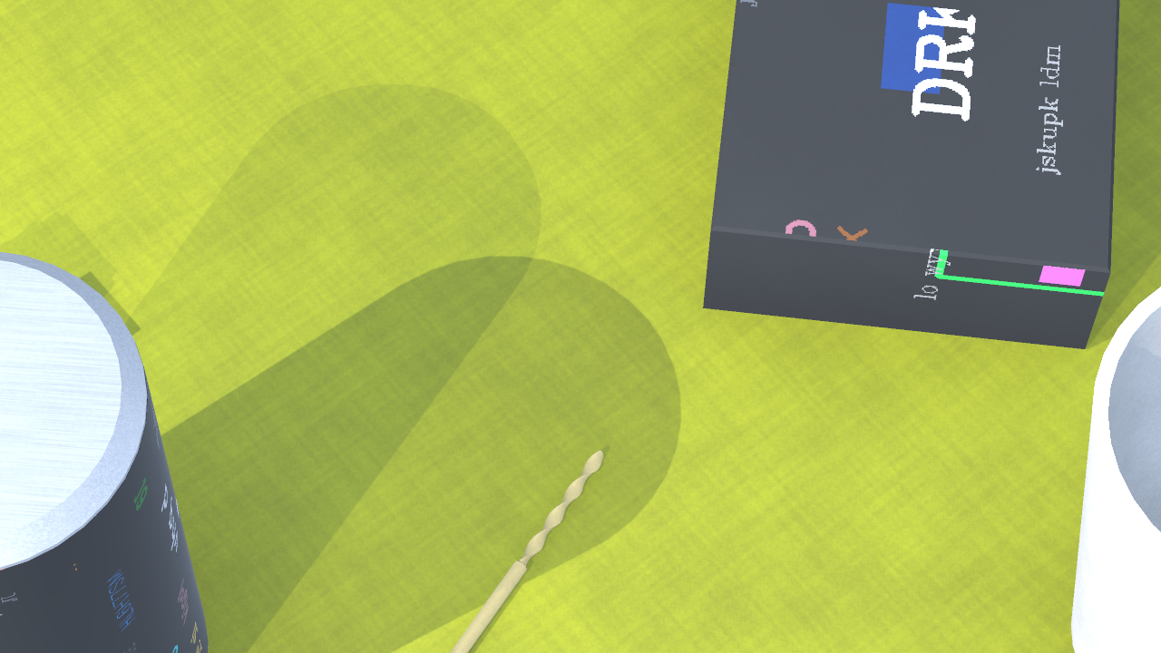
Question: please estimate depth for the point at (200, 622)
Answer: 61.6 centimetres

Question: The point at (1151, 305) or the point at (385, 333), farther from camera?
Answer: the point at (385, 333)

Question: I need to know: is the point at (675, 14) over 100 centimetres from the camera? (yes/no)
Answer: no

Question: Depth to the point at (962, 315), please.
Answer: 66.7 centimetres

